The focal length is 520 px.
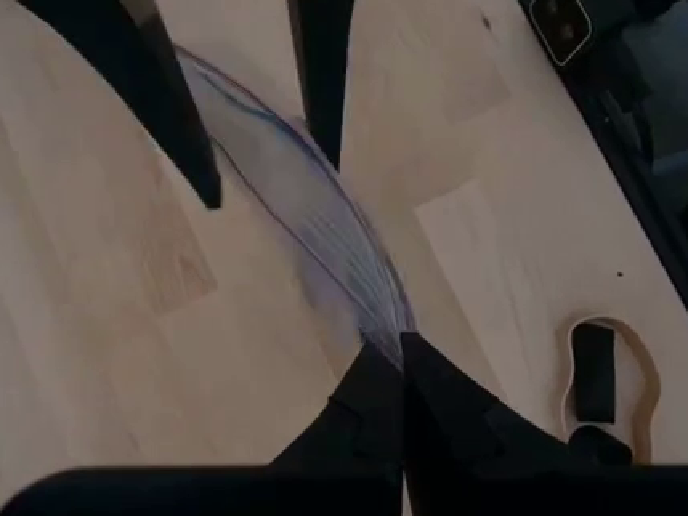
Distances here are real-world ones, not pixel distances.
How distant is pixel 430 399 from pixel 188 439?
277 mm

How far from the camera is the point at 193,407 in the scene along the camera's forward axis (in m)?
0.317

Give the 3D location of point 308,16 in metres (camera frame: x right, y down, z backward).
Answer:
(-0.008, -0.056, -0.120)

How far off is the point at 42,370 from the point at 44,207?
0.103m

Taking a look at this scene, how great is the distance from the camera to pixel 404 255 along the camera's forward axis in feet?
1.030

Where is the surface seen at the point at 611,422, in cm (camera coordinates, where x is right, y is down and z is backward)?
(14.9, 9.1, -28.2)

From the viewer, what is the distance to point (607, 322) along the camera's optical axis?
294 mm

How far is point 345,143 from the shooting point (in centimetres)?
32.3

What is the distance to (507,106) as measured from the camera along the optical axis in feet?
1.037

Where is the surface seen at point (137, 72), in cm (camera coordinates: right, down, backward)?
(-4.7, -4.3, -12.0)

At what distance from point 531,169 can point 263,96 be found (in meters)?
0.171

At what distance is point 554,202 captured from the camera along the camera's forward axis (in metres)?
0.310

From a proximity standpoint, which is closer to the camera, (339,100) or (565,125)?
(339,100)

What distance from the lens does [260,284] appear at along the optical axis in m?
0.320

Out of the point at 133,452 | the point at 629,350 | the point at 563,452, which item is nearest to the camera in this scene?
the point at 563,452

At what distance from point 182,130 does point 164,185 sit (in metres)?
0.213

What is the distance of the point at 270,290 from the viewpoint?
1.046ft

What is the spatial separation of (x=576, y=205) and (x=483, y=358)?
4.22 inches

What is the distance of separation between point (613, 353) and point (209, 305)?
0.238m

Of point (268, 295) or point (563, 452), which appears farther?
point (268, 295)

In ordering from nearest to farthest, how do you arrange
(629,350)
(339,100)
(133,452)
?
(339,100)
(629,350)
(133,452)

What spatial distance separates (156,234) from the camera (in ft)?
1.074

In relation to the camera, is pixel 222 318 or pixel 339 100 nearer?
pixel 339 100
